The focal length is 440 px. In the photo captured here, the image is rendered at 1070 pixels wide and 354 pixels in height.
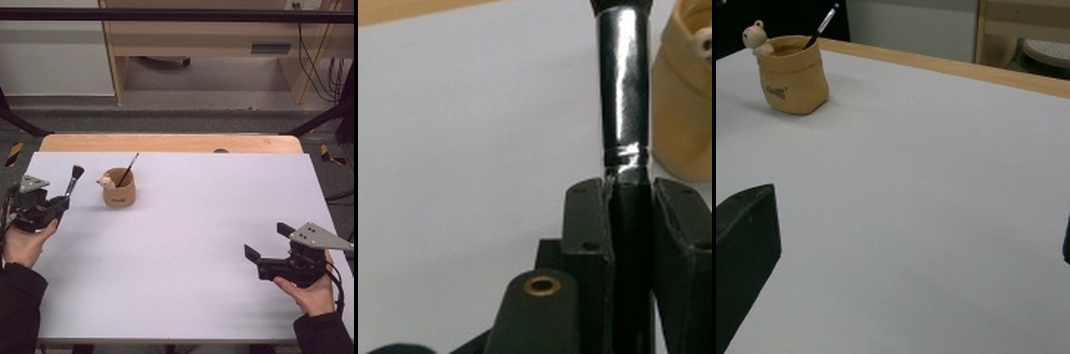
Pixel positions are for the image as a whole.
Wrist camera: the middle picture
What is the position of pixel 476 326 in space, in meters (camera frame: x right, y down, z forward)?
(-0.025, 0.066, 0.196)

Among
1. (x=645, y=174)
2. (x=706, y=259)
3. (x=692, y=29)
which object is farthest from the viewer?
(x=692, y=29)

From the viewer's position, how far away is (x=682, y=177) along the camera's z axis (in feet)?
0.729

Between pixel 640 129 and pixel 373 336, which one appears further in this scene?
pixel 373 336

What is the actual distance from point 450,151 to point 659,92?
118 mm

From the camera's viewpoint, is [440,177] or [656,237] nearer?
[656,237]

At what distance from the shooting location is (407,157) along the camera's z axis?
0.253 meters

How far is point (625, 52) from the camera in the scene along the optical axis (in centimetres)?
9.3

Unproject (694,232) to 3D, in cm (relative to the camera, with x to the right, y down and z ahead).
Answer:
(2.8, 1.0, 7.3)

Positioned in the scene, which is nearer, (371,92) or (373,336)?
(373,336)

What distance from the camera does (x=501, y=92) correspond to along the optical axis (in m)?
0.277

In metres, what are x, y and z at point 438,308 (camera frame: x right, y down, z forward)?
(-0.043, 0.059, 0.202)

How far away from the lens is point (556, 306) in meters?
0.063

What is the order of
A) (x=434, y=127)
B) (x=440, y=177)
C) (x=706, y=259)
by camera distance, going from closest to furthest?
(x=706, y=259) → (x=440, y=177) → (x=434, y=127)

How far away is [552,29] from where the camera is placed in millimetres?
309

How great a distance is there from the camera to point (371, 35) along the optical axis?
1.039 ft

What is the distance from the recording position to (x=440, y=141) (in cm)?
25.9

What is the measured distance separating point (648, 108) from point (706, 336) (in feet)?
0.153

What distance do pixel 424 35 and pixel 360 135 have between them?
9.0cm

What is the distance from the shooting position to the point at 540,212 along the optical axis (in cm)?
22.6

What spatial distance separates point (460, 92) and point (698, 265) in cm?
23.2

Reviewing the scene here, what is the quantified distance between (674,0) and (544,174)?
0.179m
